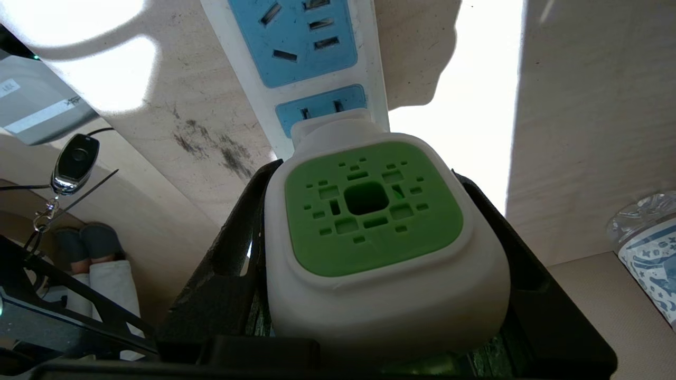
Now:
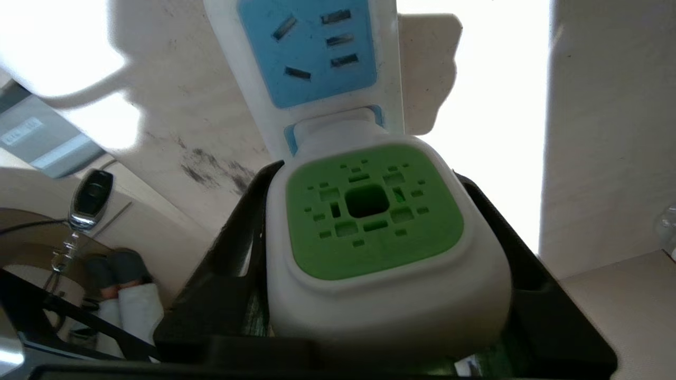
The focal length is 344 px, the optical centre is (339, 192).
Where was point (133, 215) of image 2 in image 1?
[110, 189]
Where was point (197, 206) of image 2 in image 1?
[185, 176]
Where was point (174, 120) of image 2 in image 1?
[171, 90]
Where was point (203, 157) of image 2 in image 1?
[195, 129]
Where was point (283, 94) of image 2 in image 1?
[272, 74]
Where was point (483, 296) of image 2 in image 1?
on the gripper
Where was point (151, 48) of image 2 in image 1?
[155, 20]
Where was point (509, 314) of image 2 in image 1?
on the gripper
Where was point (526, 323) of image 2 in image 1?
on the gripper
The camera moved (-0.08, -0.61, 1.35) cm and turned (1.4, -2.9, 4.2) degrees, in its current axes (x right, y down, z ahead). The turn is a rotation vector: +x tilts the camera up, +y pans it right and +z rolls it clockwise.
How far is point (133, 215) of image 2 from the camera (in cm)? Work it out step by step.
Match in image 1: (110, 189)
Lens distortion: small
Without the rotation = (110, 189) rotated by (-1.4, 2.9, -4.2) degrees = (135, 213)
Disparity in x = 135 − 133 = 2 px, too small to triangulate
Depth by eye ≈ 127.8 cm
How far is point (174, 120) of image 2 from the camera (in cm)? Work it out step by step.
Match in image 1: (171, 90)
Lens distortion: small
Without the rotation = (171, 90) rotated by (-1.4, 2.9, -4.2) degrees = (187, 113)
Disparity in x = 187 − 174 = 13 px
Pixels from centre = 187 − 339 = -152 px
Depth = (focal length × move right − pixels from centre × move ahead) / disparity = (344 × (-0.08) − (-152) × 1.35) / 13 = (-27.52 − (-205.2)) / 13 = 177.68 / 13 = 13.7 cm
